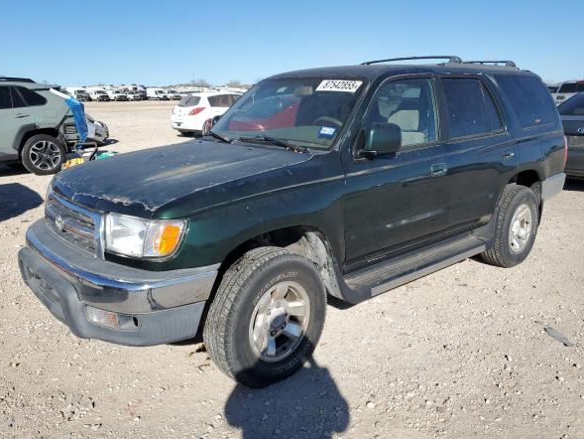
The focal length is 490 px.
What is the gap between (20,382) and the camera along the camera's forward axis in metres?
3.15

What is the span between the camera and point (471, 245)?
4473 millimetres

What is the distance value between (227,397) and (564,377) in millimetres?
2215

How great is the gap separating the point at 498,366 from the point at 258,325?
1.70 m

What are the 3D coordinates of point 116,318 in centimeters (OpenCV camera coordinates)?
(-96, 54, 269)

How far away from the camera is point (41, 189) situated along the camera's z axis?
8588 mm

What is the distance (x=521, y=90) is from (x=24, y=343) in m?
5.04

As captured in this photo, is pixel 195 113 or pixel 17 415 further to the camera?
pixel 195 113

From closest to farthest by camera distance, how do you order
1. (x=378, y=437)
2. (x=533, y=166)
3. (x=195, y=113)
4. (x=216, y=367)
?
(x=378, y=437)
(x=216, y=367)
(x=533, y=166)
(x=195, y=113)

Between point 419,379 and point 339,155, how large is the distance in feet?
5.16

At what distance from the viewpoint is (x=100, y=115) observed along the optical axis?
28.2 m

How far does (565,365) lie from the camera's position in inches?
133

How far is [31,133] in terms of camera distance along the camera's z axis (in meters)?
9.77

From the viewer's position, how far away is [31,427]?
276 cm

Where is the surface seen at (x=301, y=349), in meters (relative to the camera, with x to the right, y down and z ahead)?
(0.07, 0.86, 3.24)

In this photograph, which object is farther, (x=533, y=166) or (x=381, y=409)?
(x=533, y=166)

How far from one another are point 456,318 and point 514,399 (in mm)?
1086

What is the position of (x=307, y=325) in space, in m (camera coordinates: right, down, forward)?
(0.10, 0.70, 3.25)

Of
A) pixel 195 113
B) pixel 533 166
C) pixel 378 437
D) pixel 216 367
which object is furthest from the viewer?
pixel 195 113

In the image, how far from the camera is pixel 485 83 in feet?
15.1

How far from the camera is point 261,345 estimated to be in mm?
3067

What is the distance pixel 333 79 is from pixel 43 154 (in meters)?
8.00
